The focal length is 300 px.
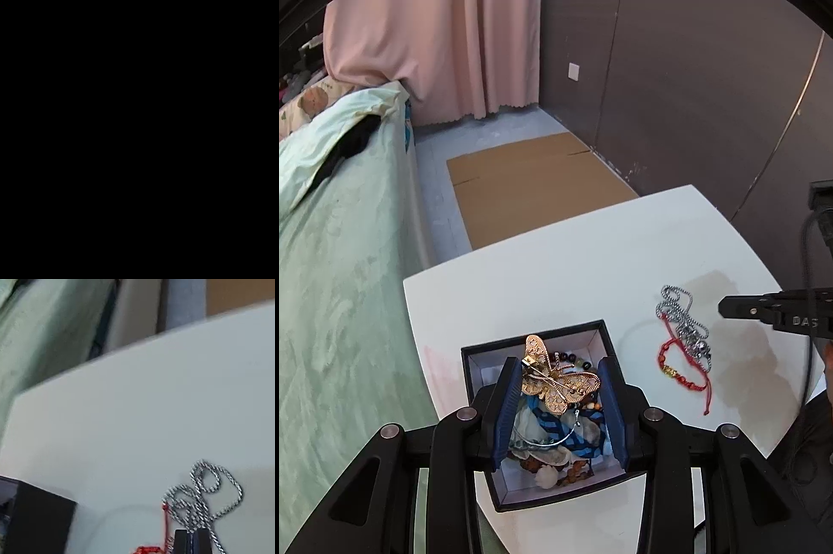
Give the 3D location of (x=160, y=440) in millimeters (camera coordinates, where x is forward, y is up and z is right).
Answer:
(213, -17, 17)

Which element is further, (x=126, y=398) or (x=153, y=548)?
(x=126, y=398)

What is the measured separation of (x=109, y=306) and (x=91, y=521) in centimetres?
59.4

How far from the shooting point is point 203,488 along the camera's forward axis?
0.176 m

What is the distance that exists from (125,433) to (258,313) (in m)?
0.144

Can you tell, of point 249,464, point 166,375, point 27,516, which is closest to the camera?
point 249,464

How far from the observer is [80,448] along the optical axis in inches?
10.15

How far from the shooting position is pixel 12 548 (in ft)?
0.587

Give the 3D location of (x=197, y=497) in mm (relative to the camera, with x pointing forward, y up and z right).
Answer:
(176, -50, 36)

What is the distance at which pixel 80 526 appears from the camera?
8.64 inches

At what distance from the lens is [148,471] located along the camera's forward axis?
0.677ft

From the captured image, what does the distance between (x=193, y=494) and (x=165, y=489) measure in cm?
2.0

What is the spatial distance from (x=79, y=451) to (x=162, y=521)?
0.350ft

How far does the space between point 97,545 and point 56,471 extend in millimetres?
87

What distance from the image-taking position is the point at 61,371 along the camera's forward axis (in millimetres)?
480

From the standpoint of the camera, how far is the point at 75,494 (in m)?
0.237

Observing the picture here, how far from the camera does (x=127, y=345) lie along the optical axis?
2.241ft

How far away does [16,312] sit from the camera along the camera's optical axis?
0.597 meters

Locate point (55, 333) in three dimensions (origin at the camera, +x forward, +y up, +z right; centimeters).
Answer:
(48.4, 14.2, -14.0)

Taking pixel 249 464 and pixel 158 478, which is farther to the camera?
pixel 158 478

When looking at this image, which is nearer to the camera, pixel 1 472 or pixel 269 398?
pixel 269 398

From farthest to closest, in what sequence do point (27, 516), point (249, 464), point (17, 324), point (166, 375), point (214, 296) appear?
point (214, 296) → point (17, 324) → point (166, 375) → point (27, 516) → point (249, 464)

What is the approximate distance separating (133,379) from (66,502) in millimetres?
117
